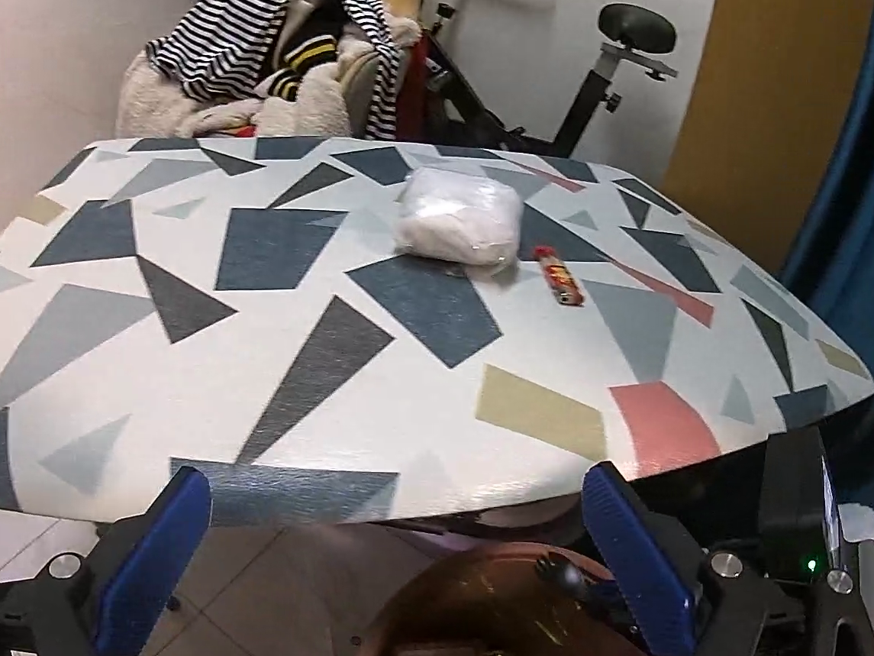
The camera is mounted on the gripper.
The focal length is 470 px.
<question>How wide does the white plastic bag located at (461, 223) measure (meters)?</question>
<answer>0.106</answer>
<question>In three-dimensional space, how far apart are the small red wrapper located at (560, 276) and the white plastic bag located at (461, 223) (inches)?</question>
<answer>4.0</answer>
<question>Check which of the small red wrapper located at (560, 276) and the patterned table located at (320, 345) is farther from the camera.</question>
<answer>small red wrapper</answer>
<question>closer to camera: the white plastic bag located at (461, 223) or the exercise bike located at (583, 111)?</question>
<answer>white plastic bag</answer>
